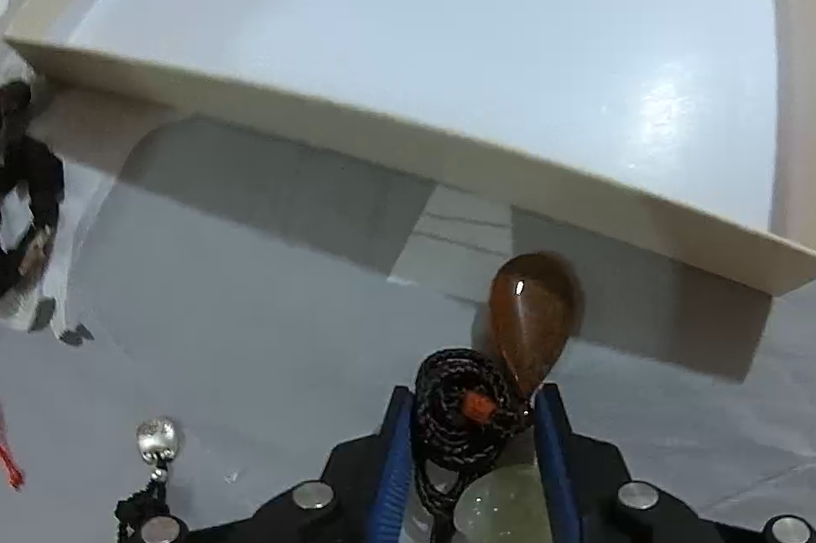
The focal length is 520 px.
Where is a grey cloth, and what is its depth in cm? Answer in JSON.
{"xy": [235, 297], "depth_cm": 14.5}
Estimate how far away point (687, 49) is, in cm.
17.2
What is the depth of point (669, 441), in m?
0.132
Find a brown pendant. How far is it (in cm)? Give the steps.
Pixel: (533, 297)
Edge pixels: (491, 325), (574, 325)
Size in the image = 574 - 491 = 83 px
Physical size: about 2.3 cm
Depth = focal length * physical size / size in the image = 520 * 2.3 / 83 = 14.4 cm
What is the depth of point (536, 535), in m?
0.115
